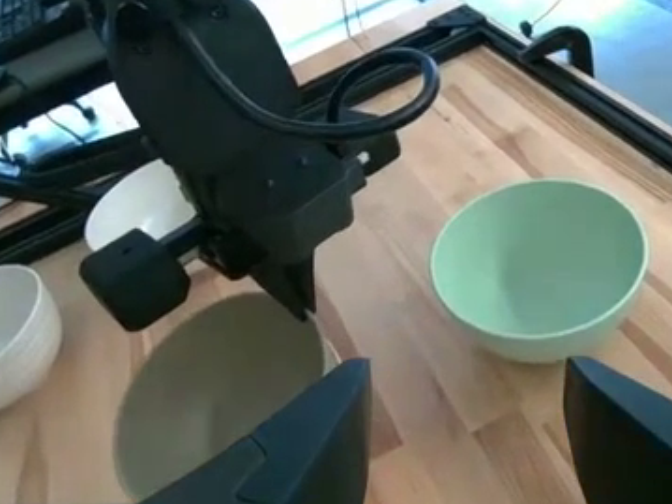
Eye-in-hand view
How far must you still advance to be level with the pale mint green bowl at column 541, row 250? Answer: Still 374 millimeters.
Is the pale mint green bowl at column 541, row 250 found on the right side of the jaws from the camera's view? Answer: yes
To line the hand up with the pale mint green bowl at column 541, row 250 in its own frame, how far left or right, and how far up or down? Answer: Shift 89 millimeters right and 96 millimeters down.
